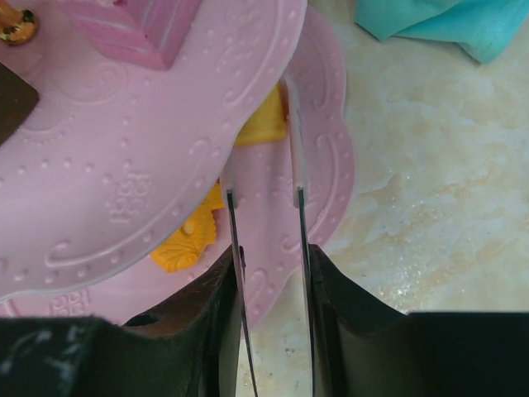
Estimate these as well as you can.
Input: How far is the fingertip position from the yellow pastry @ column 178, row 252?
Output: Right now, the yellow pastry @ column 178, row 252 is 7.2 centimetres from the gripper tips.
